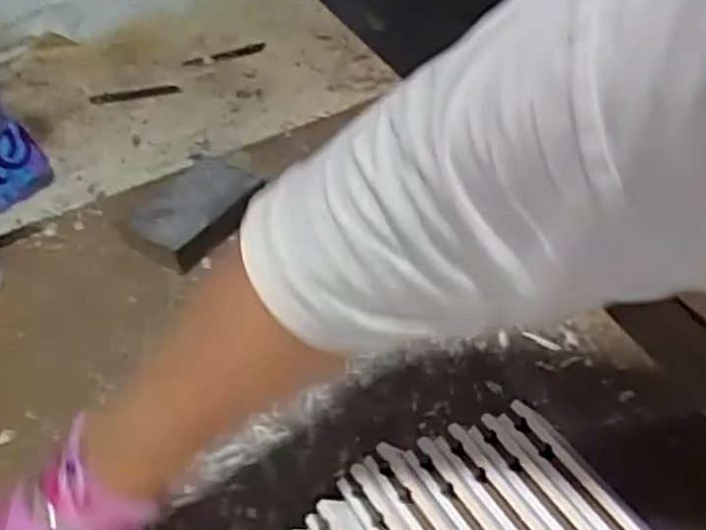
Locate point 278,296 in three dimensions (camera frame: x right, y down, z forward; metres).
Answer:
(-0.030, 0.013, 0.313)

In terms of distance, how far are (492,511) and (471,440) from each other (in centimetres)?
4.0

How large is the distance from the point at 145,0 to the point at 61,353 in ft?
2.237

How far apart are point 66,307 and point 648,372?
41.7cm

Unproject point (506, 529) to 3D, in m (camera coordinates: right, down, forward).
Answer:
(0.076, 0.130, 0.380)

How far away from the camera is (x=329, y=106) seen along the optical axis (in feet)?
2.542

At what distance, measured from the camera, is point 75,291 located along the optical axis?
0.602 meters

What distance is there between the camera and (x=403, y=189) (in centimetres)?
28.6

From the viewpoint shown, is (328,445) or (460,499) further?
(328,445)

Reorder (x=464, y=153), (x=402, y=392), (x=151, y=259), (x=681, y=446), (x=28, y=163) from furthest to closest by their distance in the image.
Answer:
(x=28, y=163) → (x=151, y=259) → (x=402, y=392) → (x=681, y=446) → (x=464, y=153)

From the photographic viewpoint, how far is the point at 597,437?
1.483ft

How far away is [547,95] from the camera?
0.241m

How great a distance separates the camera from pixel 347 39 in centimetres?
86.3

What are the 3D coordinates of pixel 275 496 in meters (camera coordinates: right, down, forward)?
(-0.045, 0.135, 0.454)

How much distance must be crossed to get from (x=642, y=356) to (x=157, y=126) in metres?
0.539

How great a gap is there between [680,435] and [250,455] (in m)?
0.253

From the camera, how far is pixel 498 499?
1.288 feet

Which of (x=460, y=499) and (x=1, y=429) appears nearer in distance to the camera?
(x=460, y=499)

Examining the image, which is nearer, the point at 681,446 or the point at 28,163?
the point at 681,446

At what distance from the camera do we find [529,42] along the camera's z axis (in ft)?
0.820

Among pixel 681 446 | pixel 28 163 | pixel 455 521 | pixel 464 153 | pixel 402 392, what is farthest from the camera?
pixel 28 163

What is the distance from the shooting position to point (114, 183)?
739 mm
